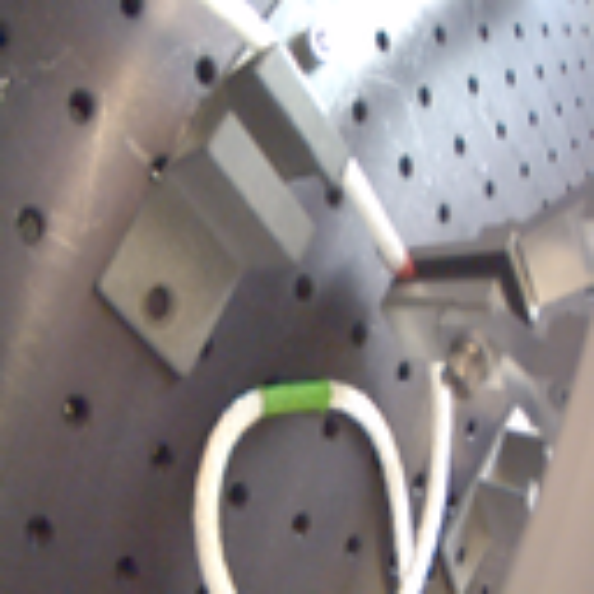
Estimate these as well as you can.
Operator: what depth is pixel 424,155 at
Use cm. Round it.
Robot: 17 centimeters
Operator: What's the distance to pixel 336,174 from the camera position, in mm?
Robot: 113 millimeters
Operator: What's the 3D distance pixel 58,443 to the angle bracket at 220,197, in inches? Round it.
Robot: 2 inches
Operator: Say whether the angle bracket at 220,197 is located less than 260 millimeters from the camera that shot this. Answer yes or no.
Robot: yes
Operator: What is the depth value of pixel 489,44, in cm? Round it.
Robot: 20 centimeters
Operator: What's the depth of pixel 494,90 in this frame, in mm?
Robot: 201 millimeters
